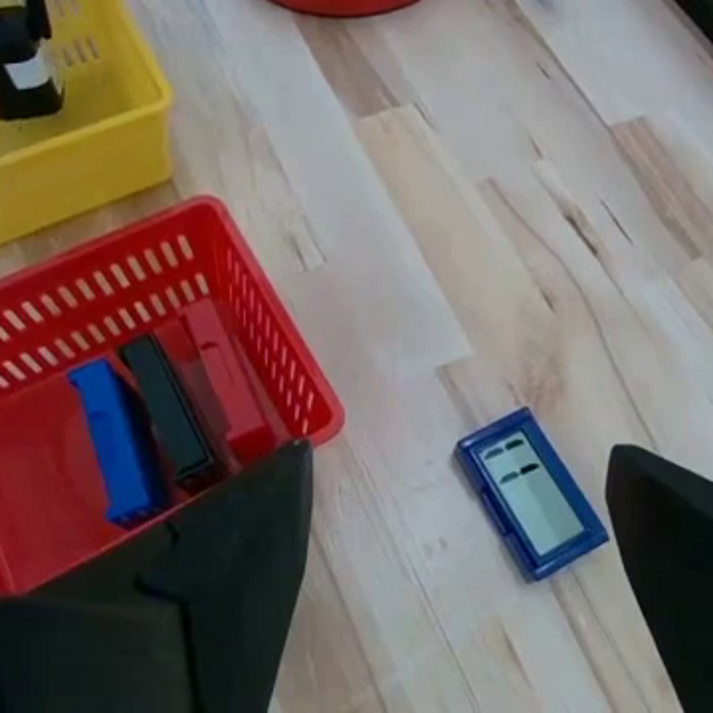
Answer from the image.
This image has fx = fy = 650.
> From the camera, how far is the blue rectangle seen at [571, 531]? (Unit: centimetres) Roughly is fine.
about 25 cm
> If you measured the blue rectangle seen at [571, 531] with a tape, what would you get along its longest side? (Unit: centimetres) Roughly is fine.
about 6 cm
> how wide would u say the blue rectangle seen at [571, 531] is
(Unit: centimetres) Roughly is fine.
about 4 cm
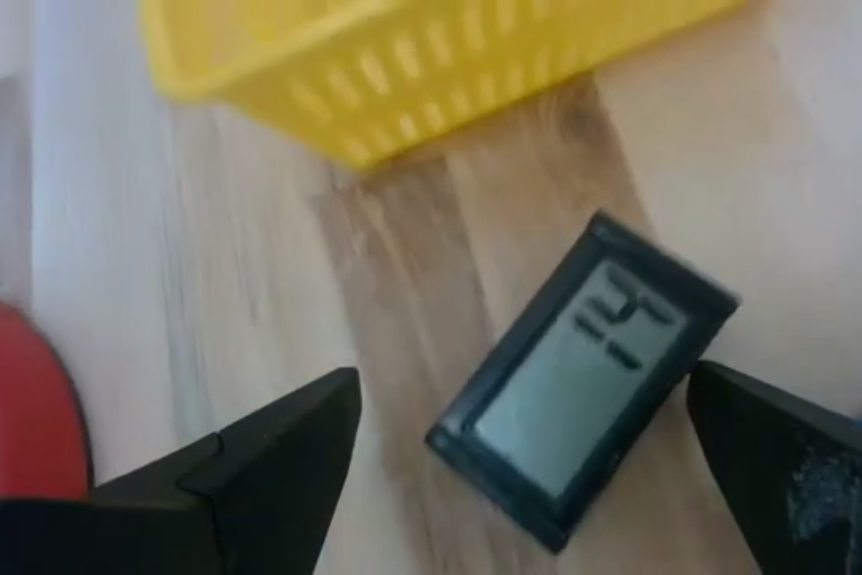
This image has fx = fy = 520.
> From the camera, how far is the black little clock seen at [610, 336]? (Unit: centimetres) Roughly is fine.
about 11 cm
> If you measured the black little clock seen at [610, 336] with a tape, what would you get along its longest side? (Unit: centimetres) Roughly is fine.
about 6 cm
> how wide would u say the black little clock seen at [610, 336] is
(Unit: centimetres) Roughly is fine.
about 3 cm
